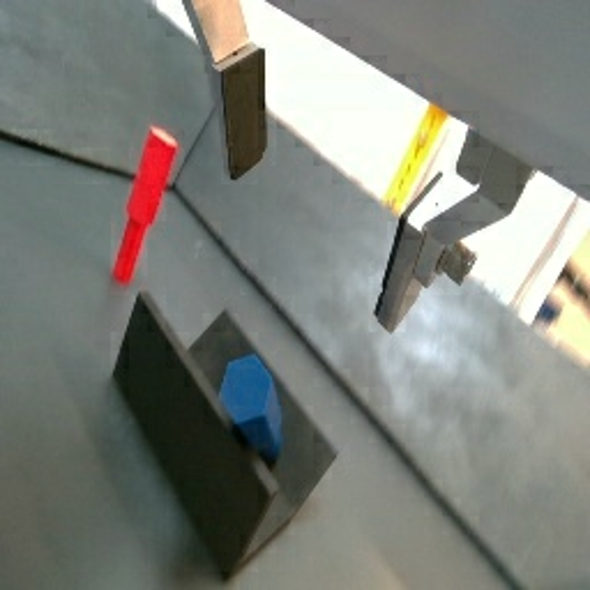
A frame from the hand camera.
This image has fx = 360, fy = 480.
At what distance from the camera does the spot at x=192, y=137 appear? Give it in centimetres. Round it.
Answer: Roughly 58cm from the viewpoint.
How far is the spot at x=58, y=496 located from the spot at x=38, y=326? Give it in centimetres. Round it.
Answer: I get 10cm.
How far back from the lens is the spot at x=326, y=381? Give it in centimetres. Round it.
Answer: Roughly 39cm from the viewpoint.
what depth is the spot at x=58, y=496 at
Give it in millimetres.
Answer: Depth: 161mm.
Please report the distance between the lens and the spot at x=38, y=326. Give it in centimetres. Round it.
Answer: Around 22cm.
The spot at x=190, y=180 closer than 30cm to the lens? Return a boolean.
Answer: False
